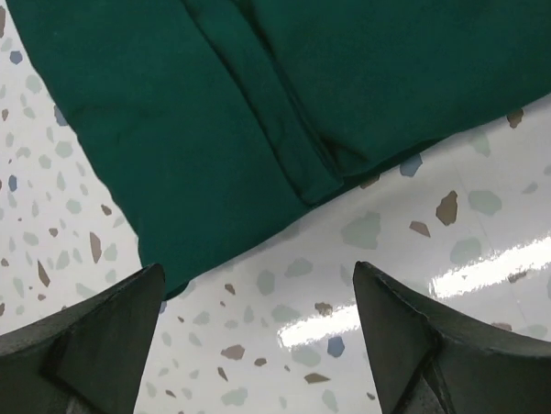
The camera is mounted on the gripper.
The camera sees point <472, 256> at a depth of 20.9 centimetres.
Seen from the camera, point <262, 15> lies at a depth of 18.2 centimetres.
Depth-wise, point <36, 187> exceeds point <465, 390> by 26.5 centimetres.
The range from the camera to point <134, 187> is 22.0 centimetres.
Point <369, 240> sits 23.0 centimetres from the camera.
